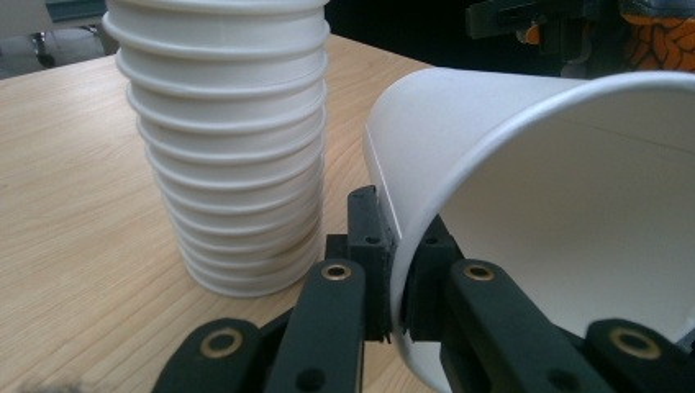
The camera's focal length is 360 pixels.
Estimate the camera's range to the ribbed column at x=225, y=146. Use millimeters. 141
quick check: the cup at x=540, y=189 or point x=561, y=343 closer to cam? point x=561, y=343
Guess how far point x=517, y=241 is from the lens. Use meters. 0.17
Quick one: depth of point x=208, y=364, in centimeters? 5
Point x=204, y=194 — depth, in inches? 6
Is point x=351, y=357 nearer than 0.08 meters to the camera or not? Yes.
